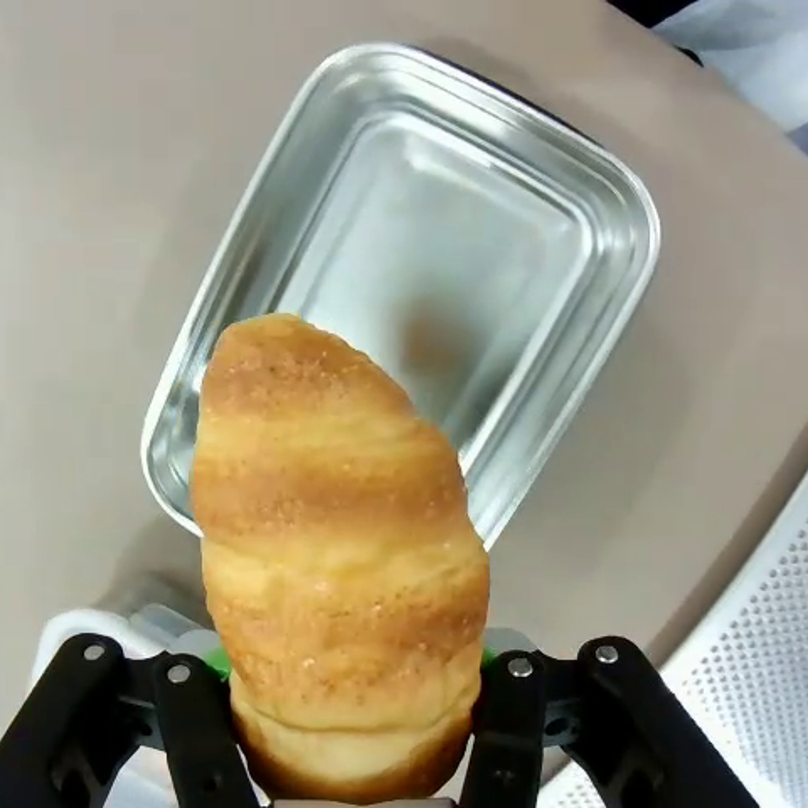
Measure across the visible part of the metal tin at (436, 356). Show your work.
Actual span ≈ 12.7 cm
Endpoints: (220, 244), (565, 423)
Span in pixels = sqrt((565 - 220)^2 + (423 - 244)^2) = 389 px
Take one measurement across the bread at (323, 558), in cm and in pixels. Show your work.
Actual span ≈ 4.4 cm
Endpoints: (203, 577), (476, 536)
Span in pixels = sqrt((476 - 203)^2 + (577 - 536)^2) = 276 px
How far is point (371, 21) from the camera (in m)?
0.22
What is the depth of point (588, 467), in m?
0.25
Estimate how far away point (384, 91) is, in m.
0.19
